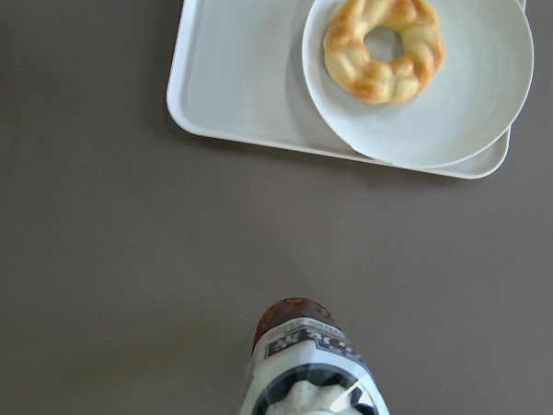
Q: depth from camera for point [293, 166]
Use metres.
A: It's roughly 0.384 metres from the lens.
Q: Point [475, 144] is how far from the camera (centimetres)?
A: 36.6 centimetres, roughly.
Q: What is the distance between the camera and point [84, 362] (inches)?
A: Depth: 14.6 inches.
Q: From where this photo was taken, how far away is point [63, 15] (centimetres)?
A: About 40.0 centimetres from the camera.
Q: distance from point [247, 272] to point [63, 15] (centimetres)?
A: Roughly 29.5 centimetres in a straight line.
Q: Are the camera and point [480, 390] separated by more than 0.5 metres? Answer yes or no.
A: No.
